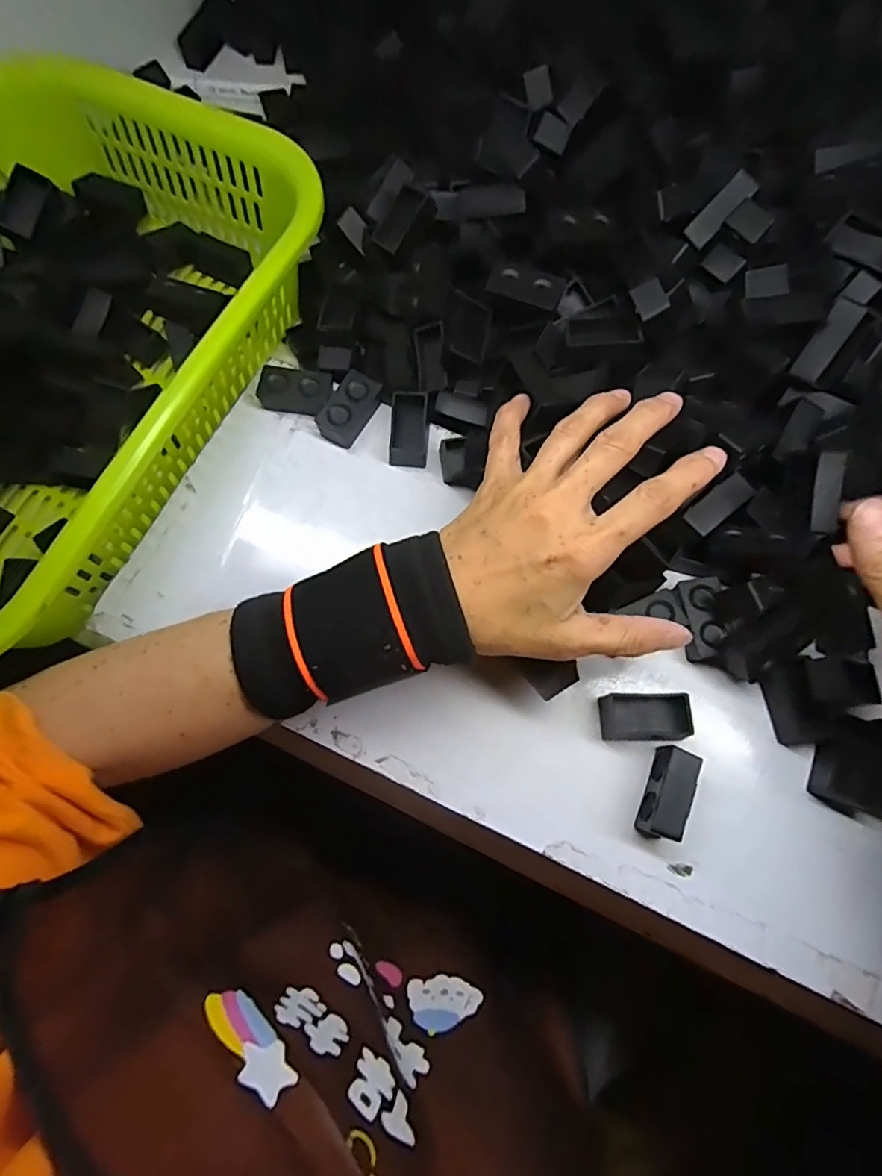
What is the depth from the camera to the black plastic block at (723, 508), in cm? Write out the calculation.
Edges: (690, 527), (747, 480)
Physical size across the view ~ 3.9 cm
Apparent size = sqrt((747 - 690)**2 + (527 - 480)**2) = 74 px
Focal length ~ 560 px
Distance from the camera = focal length * physical size / apparent size = 560 * 3.9 / 74 = 29.5 cm
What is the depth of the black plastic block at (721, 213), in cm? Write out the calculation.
Edges: (751, 177), (689, 242)
Physical size across the view ~ 5.2 cm
Apparent size = sqrt((751 - 689)**2 + (242 - 177)**2) = 90 px
Distance from the camera = focal length * physical size / apparent size = 560 * 5.2 / 90 = 32.4 cm
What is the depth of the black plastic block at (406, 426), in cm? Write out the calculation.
Edges: (412, 392), (408, 468)
Physical size across the view ~ 4.6 cm
Apparent size = sqrt((412 - 408)**2 + (468 - 392)**2) = 76 px
Distance from the camera = focal length * physical size / apparent size = 560 * 4.6 / 76 = 33.9 cm
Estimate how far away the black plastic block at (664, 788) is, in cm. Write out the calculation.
Edges: (680, 747), (652, 839)
Physical size across the view ~ 4.7 cm
Apparent size = sqrt((680 - 652)**2 + (839 - 747)**2) = 96 px
Distance from the camera = focal length * physical size / apparent size = 560 * 4.7 / 96 = 27.4 cm
